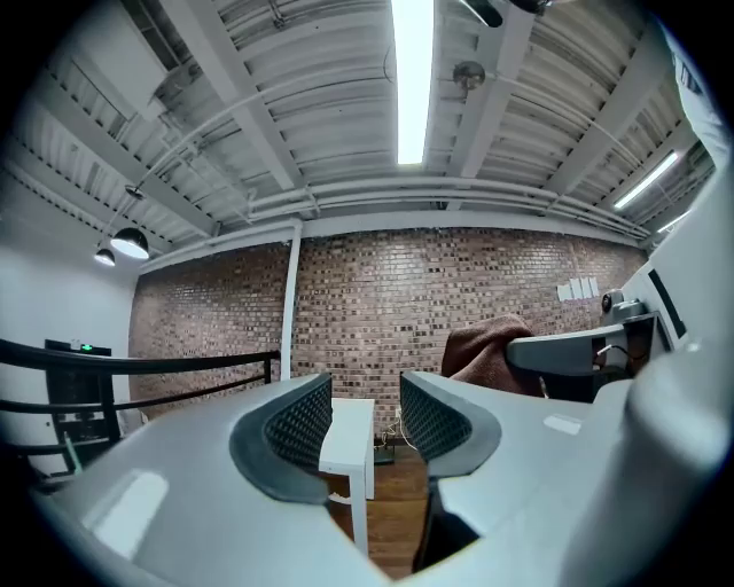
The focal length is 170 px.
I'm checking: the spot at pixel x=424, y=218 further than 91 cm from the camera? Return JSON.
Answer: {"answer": true}
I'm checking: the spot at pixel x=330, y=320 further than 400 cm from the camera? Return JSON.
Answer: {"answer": false}
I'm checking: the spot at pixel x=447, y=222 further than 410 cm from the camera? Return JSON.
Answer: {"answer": false}
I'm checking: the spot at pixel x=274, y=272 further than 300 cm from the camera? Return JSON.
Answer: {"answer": false}
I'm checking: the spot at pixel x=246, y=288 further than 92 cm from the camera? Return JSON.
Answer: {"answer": true}
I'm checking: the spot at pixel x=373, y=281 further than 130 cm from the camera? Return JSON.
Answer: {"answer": true}
